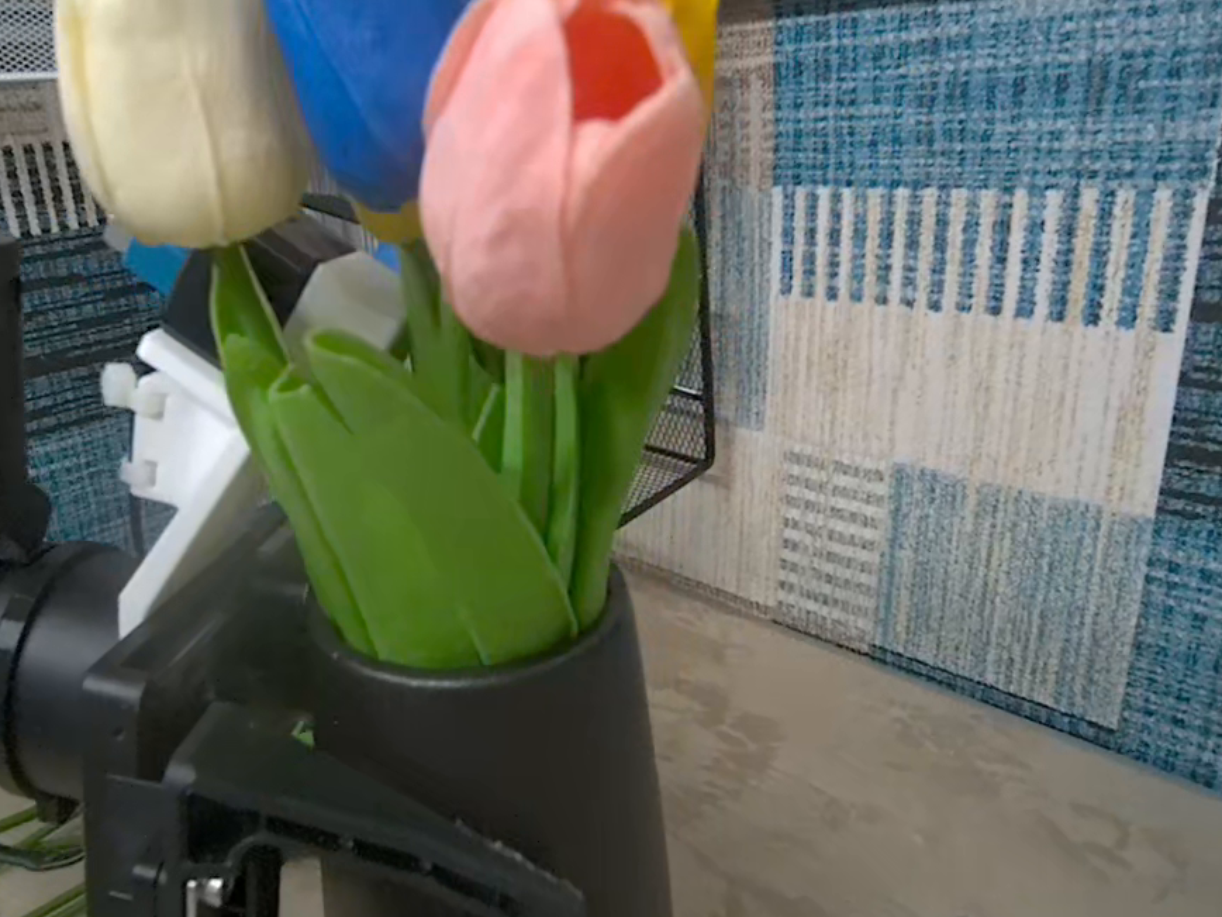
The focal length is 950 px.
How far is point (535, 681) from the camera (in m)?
0.175
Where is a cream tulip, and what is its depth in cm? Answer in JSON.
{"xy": [173, 82], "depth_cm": 13.5}
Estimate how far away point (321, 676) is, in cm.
18.6
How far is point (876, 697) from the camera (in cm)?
52.4
